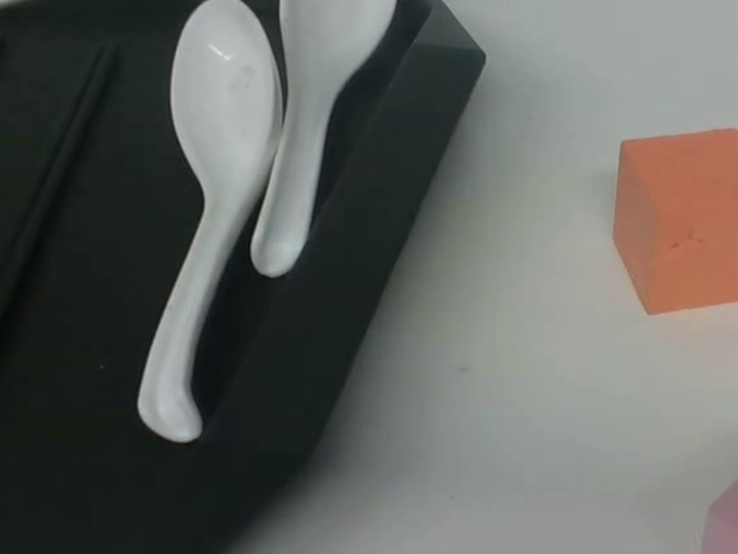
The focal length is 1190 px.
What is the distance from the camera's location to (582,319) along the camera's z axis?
1.113ft

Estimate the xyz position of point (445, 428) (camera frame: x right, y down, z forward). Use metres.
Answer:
(0.020, 0.040, 0.315)

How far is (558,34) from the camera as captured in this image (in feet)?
1.509

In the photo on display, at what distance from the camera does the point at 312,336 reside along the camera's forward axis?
0.307 m

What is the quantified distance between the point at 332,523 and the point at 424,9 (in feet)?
1.199

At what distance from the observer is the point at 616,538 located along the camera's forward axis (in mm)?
281

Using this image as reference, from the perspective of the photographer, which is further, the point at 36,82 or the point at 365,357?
the point at 36,82

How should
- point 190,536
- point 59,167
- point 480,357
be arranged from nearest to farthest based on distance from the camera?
point 190,536, point 480,357, point 59,167

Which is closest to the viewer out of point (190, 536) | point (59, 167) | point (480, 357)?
point (190, 536)

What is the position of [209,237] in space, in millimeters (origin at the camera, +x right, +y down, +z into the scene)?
(-46, -11, 353)

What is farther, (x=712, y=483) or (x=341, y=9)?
(x=341, y=9)

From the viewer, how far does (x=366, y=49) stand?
426 millimetres

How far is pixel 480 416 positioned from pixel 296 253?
77 mm

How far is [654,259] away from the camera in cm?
32.4

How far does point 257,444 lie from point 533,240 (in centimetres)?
12.6

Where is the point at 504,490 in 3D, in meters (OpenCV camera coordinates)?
(0.034, 0.053, 0.296)

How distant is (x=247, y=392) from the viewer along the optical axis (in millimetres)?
296

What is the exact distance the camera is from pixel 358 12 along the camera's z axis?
434 millimetres

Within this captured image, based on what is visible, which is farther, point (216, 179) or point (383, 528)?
point (216, 179)

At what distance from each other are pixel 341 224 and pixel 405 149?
37 millimetres

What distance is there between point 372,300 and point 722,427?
0.097m

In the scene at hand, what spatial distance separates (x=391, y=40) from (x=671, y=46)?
0.106 meters

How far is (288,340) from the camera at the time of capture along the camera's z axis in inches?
12.10
